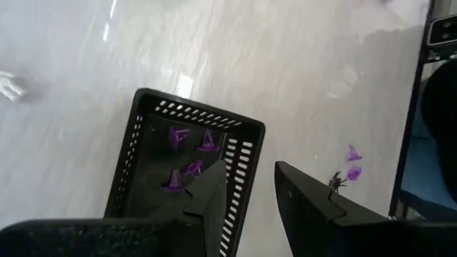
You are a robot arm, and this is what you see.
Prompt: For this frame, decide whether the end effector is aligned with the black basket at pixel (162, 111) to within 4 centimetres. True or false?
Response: False

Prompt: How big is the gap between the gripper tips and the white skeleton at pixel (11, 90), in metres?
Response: 0.187 metres

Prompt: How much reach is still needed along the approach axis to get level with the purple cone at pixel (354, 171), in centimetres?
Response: 20.3 centimetres

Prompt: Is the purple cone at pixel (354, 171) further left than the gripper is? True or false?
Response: False

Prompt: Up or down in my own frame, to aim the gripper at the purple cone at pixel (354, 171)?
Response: Down

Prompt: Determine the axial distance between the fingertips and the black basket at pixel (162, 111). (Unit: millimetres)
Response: 102 millimetres

